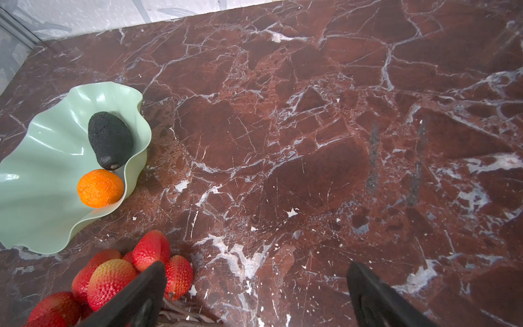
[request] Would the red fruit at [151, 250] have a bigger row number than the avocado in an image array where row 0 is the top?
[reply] Yes
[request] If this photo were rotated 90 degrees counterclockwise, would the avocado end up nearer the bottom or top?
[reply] Bottom
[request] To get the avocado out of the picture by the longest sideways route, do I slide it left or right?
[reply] Right
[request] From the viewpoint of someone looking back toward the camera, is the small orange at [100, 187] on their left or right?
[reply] Right
